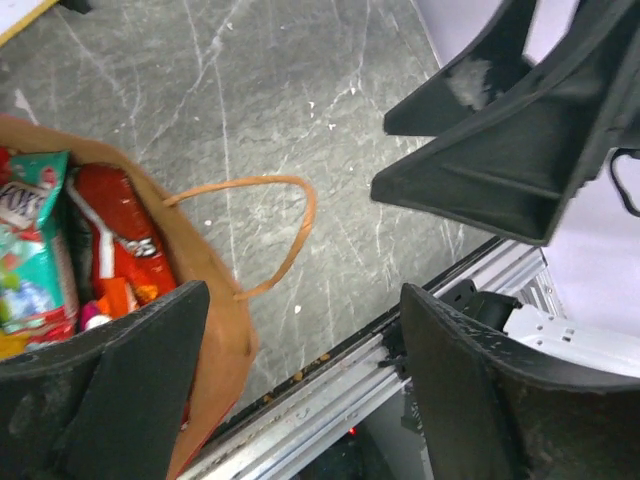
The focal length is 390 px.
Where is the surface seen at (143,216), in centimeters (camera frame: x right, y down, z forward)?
(-11.6, -1.7, 25.7)

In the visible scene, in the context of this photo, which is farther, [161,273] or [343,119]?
[343,119]

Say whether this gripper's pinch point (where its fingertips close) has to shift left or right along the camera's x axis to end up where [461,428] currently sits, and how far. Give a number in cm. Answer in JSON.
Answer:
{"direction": "right", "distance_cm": 2.9}

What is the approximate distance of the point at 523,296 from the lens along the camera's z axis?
0.717 m

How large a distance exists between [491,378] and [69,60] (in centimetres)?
52.6

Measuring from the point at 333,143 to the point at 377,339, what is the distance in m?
0.291

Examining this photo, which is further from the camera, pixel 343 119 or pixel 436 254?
pixel 436 254

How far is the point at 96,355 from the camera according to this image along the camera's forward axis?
0.078 meters

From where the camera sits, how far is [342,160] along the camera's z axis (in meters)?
0.573

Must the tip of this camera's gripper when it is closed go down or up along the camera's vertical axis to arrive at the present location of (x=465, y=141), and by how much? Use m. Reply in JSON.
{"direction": "up", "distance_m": 0.060}

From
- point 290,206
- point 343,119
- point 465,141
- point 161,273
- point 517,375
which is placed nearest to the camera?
point 517,375

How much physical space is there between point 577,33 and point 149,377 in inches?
7.22

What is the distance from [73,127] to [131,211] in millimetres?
251

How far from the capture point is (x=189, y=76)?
0.487 meters

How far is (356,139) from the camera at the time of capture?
0.587m

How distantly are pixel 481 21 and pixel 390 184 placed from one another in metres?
0.612

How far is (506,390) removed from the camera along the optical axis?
0.065m

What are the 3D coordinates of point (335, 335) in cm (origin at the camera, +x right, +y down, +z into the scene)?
(2.3, 12.8, 54.1)

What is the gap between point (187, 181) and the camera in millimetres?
474

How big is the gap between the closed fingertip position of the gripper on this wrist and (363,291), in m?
0.425

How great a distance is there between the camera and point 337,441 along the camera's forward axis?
0.530 m

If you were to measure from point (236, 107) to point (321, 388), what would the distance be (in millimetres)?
388

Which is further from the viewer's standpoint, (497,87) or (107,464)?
(497,87)

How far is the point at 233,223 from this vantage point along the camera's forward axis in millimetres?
493

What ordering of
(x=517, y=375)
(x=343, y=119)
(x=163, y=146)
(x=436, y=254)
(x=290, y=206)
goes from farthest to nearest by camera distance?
(x=436, y=254) → (x=343, y=119) → (x=290, y=206) → (x=163, y=146) → (x=517, y=375)

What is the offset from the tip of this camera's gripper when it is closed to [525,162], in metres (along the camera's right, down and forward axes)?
(0.082, -0.051, 0.007)

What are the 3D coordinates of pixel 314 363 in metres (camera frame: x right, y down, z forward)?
(-0.006, 0.162, 0.524)
